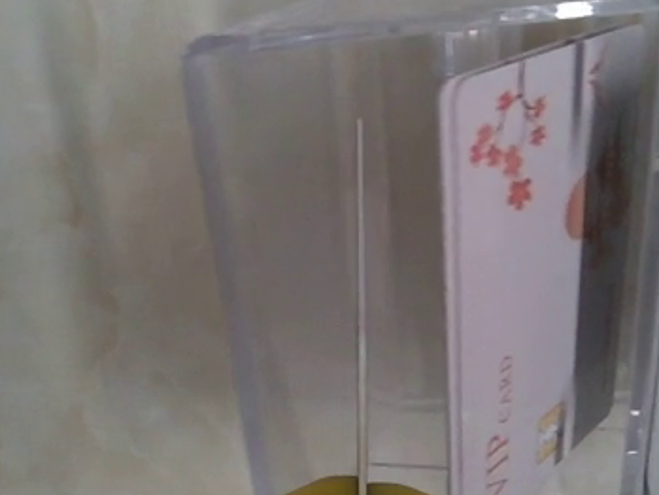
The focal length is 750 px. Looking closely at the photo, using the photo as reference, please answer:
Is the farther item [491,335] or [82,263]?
[82,263]

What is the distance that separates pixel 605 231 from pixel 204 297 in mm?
95

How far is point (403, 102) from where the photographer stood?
159 mm

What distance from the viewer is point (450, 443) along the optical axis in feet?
0.40

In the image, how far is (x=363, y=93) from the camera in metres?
0.16

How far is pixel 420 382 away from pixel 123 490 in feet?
0.30

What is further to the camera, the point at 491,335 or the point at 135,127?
the point at 135,127

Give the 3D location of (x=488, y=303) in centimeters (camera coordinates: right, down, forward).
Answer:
(2.5, 0.9, 11.8)

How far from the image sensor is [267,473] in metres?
0.20

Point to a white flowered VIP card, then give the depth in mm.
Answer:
(514, 282), 121 mm

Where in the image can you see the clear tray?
[278, 223]

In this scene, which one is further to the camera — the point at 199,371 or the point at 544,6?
the point at 199,371

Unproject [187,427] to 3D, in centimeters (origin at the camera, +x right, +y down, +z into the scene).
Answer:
(-3.8, 4.8, 20.1)

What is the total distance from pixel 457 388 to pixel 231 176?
7.6 cm

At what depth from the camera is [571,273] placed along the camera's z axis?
0.438 ft

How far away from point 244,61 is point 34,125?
5.0 centimetres

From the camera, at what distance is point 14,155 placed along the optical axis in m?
0.17

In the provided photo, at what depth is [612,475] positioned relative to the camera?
194mm

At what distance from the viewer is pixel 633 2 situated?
0.415 ft

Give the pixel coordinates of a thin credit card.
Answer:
(359,320)
